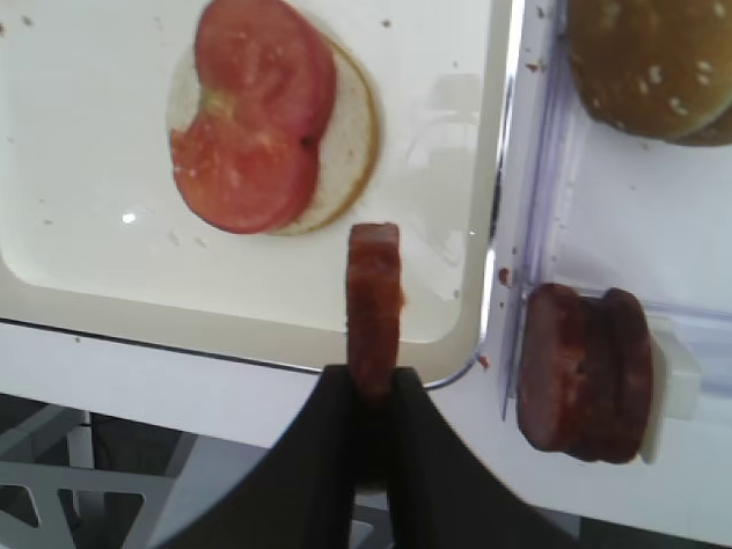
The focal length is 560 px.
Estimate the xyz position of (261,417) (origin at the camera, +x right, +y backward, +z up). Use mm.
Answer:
(-53, -289, -72)

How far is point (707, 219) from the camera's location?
0.707 feet

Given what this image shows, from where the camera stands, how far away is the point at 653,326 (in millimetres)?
225

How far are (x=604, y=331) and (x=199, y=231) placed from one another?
0.578ft

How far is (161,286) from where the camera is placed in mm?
276

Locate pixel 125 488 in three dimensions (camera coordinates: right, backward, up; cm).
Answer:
(-20.3, -49.0, -18.0)

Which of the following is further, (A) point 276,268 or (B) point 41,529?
(B) point 41,529

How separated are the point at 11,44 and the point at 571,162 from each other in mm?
249

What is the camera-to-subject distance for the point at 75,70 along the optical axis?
0.250 metres

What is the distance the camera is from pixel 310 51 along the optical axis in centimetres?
20.4

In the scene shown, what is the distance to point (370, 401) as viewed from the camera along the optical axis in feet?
0.363

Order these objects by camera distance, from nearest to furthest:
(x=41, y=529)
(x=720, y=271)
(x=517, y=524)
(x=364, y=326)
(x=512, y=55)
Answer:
(x=517, y=524), (x=364, y=326), (x=512, y=55), (x=720, y=271), (x=41, y=529)

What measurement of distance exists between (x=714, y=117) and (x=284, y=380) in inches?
8.23

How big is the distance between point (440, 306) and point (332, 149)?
82 millimetres

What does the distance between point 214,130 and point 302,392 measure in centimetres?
13.0

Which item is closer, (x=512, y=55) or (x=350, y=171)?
(x=512, y=55)

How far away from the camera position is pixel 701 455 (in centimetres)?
24.4

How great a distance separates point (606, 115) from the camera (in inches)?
6.42

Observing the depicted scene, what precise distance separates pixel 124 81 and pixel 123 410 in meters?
0.170

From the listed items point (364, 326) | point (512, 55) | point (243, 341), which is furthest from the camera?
point (243, 341)

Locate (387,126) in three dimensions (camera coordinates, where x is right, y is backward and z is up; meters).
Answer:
(0.009, -0.228, 0.060)

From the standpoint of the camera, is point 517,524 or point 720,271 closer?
point 517,524

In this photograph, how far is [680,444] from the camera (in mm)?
244
